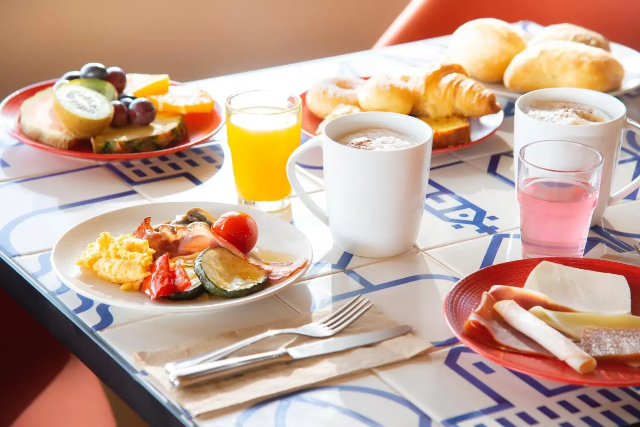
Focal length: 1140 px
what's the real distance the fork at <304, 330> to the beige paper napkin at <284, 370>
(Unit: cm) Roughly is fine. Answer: 4
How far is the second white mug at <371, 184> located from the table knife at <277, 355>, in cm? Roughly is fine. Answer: 17
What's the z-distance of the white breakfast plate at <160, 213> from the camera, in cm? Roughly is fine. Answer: 90
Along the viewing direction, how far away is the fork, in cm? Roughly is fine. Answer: 77
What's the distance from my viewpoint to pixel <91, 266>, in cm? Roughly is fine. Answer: 81
